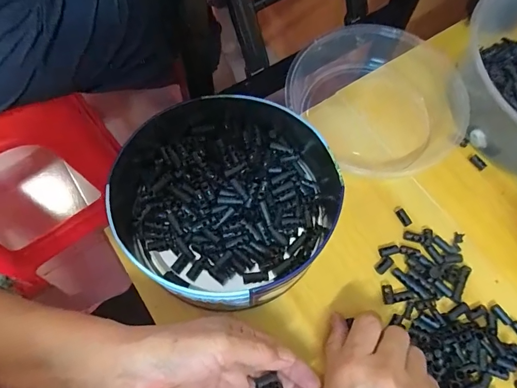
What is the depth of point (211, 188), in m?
0.324
